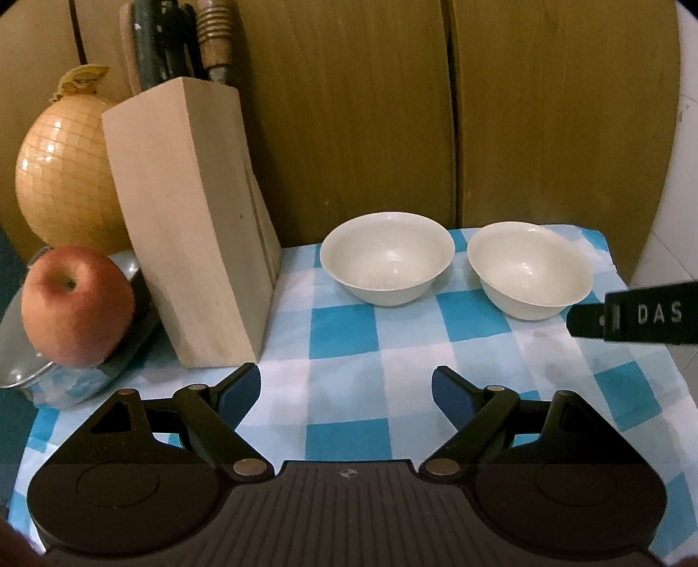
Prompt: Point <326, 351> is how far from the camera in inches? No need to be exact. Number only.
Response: 10

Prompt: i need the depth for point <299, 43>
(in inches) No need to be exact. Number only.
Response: 9

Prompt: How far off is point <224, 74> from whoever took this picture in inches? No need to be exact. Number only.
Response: 8

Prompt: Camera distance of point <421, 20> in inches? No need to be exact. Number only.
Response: 8

